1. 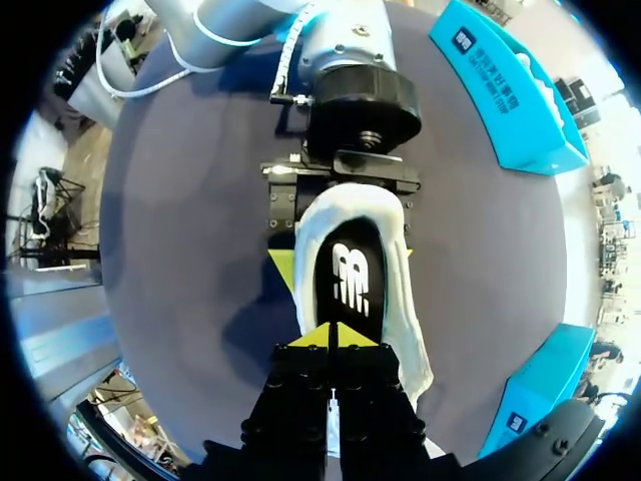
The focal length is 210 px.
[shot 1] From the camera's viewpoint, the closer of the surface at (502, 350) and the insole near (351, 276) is the insole near (351, 276).
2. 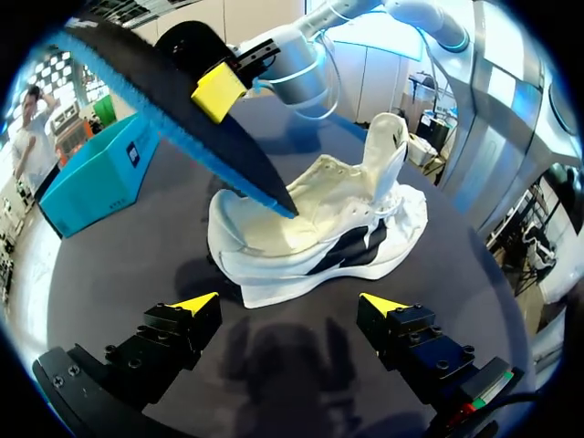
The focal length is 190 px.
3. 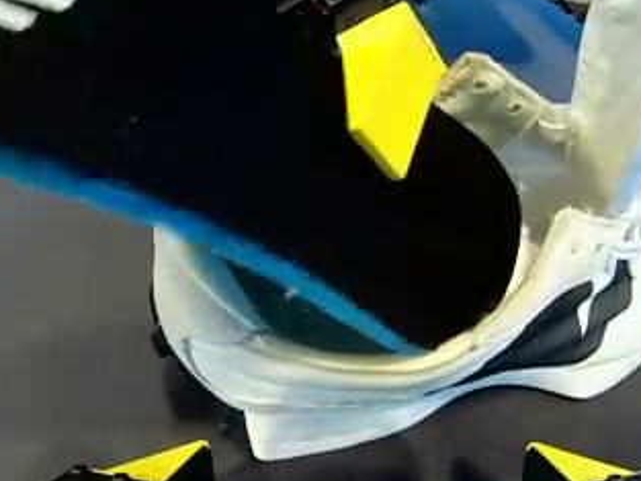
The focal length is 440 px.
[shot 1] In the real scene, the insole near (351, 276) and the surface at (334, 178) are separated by 7.9 cm, point to point.
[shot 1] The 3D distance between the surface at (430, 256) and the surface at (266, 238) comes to 18.1 cm.
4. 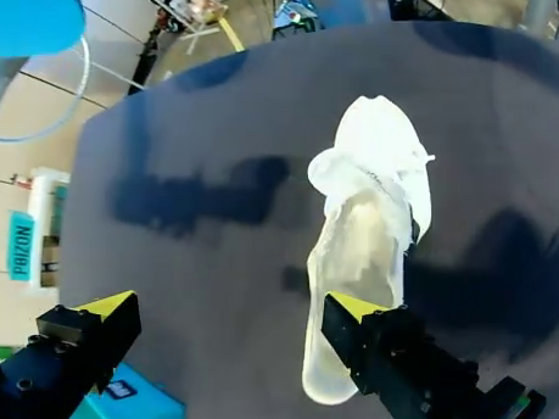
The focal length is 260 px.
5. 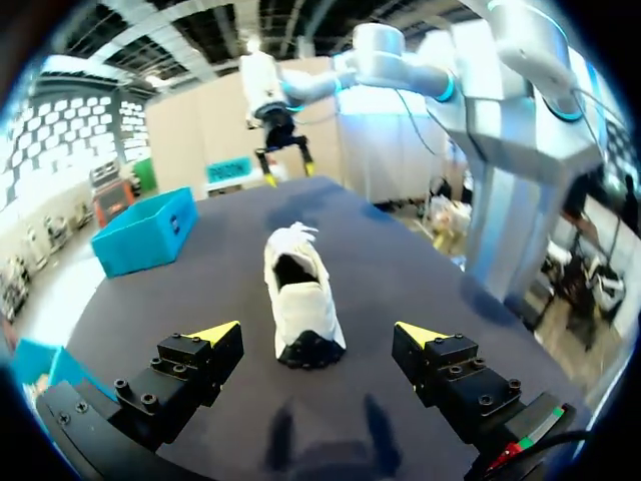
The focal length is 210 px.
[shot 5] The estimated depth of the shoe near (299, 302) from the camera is 19.6 cm.
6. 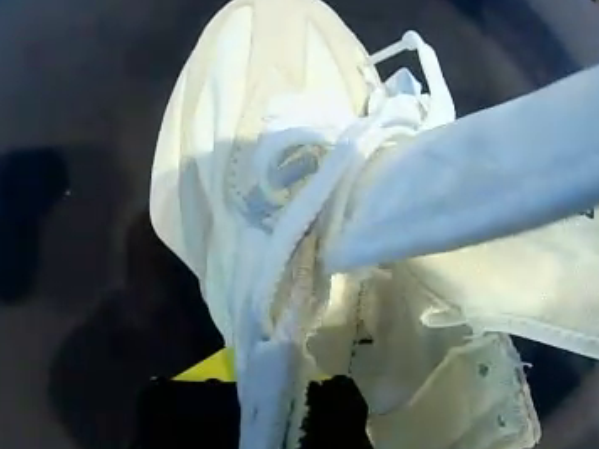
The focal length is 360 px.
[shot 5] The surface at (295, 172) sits 217.9 cm from the camera.
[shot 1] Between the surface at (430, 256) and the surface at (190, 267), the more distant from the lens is the surface at (430, 256).
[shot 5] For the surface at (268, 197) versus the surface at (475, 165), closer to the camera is the surface at (475, 165).
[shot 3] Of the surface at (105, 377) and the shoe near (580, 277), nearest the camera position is the shoe near (580, 277).
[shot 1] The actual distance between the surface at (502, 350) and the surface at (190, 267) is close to 47.9 cm.
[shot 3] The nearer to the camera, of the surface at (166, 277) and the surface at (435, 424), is the surface at (166, 277).
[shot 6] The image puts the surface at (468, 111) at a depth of 21.6 cm.
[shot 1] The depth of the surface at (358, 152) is 15.2 cm.
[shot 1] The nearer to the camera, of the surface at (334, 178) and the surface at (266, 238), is the surface at (334, 178).
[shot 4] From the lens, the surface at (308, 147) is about 31.9 cm away.
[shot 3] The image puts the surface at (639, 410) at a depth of 16.6 cm.
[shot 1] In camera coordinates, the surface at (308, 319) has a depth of 12.3 cm.
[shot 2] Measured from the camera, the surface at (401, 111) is 195.9 cm away.
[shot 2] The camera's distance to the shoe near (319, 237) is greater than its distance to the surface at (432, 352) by 10.7 cm.
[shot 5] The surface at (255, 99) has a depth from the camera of 41.3 cm.
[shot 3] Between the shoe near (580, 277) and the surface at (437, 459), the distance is 10.4 cm.
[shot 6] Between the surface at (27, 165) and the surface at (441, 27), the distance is 29.8 cm.
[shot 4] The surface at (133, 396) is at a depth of 31.0 cm.
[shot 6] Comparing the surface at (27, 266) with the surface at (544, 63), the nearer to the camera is the surface at (27, 266).
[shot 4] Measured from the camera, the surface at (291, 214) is 31.6 cm away.
